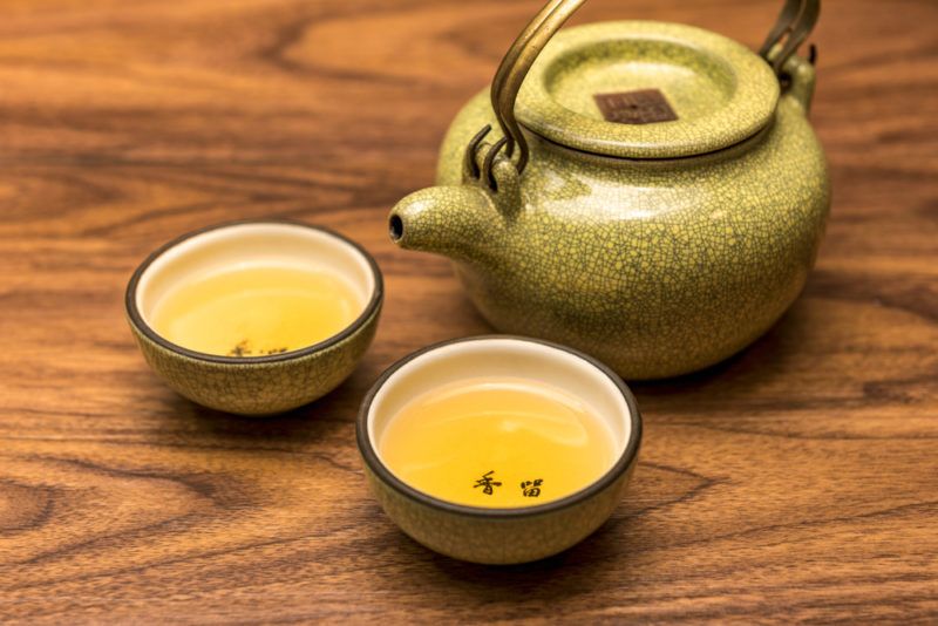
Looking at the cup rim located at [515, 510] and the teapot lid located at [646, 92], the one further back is the teapot lid.
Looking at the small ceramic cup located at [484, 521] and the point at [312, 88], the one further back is the point at [312, 88].
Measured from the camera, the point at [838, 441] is 500 mm away.
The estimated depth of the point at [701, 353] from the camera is 503 mm.
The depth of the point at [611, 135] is 482 mm.
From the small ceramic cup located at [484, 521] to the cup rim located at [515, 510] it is 7 mm.
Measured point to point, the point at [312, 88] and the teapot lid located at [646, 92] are 197 mm apart.
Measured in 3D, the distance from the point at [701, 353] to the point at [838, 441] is 44 mm.
